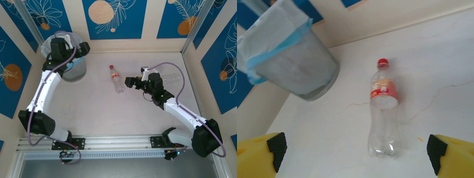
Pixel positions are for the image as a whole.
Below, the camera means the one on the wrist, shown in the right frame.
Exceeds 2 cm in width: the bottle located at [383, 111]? yes
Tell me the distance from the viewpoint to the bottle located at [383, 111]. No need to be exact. 34 cm
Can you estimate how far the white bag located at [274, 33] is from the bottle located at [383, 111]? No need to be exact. 33 cm
